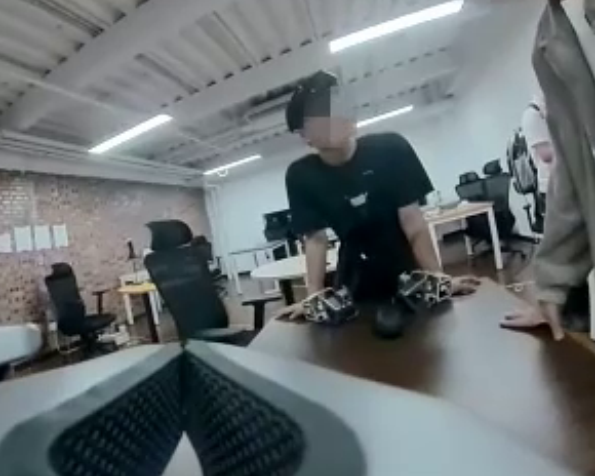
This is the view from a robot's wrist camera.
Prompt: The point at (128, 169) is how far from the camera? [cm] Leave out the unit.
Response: 424.6

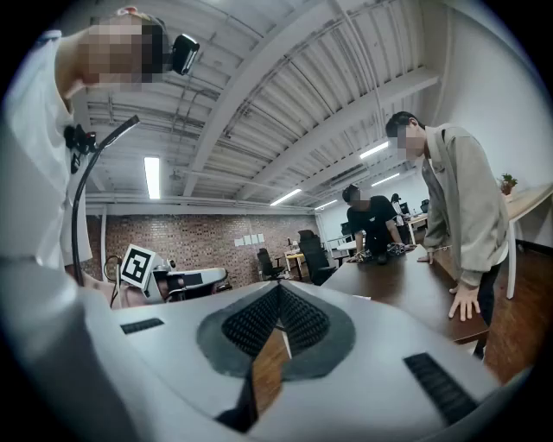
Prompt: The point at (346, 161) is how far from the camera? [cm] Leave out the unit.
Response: 324.3

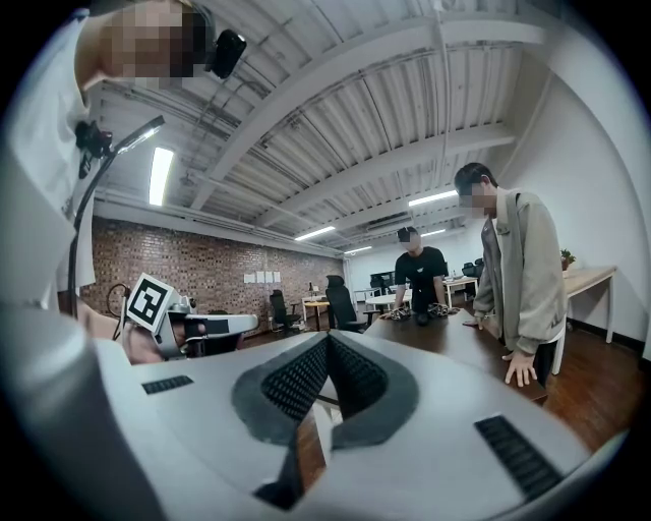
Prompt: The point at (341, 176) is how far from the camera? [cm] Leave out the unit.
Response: 241.5

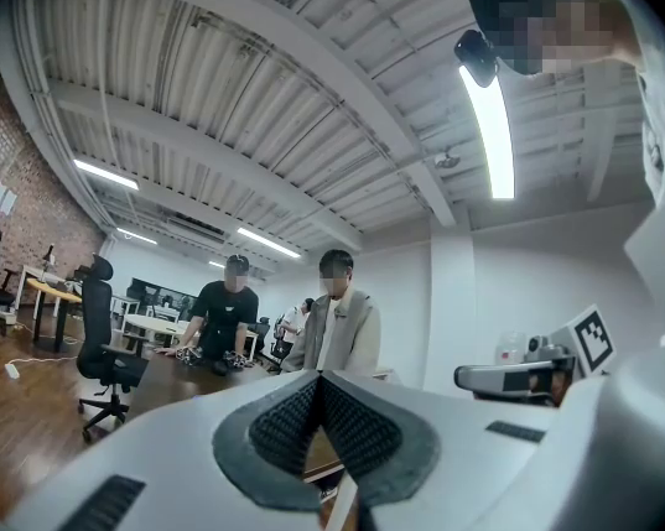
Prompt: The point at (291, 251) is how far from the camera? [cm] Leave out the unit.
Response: 332.7

